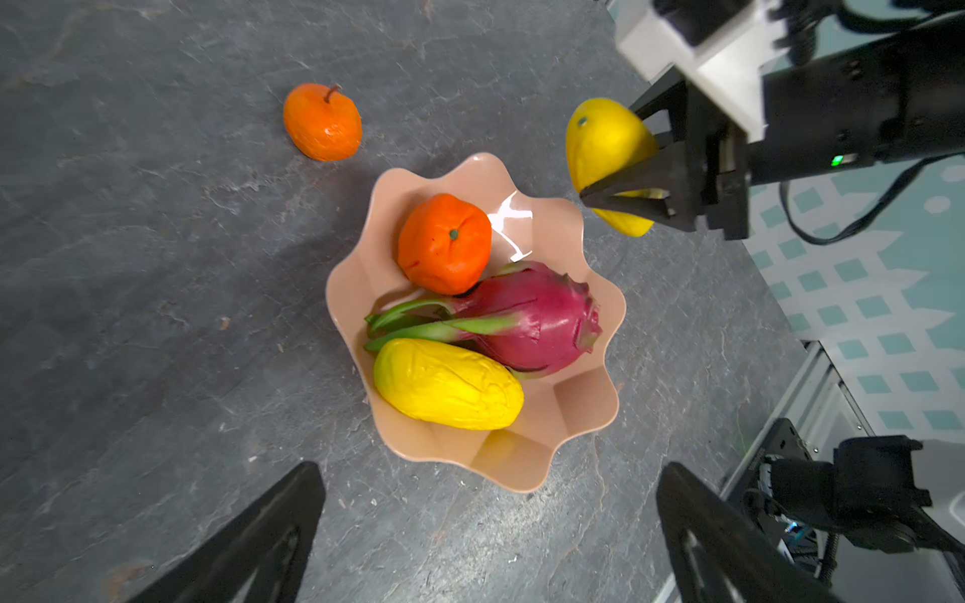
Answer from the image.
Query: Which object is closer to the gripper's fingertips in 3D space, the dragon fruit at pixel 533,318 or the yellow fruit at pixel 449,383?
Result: yellow fruit
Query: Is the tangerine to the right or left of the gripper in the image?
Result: left
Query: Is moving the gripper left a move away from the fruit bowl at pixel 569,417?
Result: yes
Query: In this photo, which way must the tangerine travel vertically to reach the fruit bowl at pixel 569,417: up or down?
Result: down
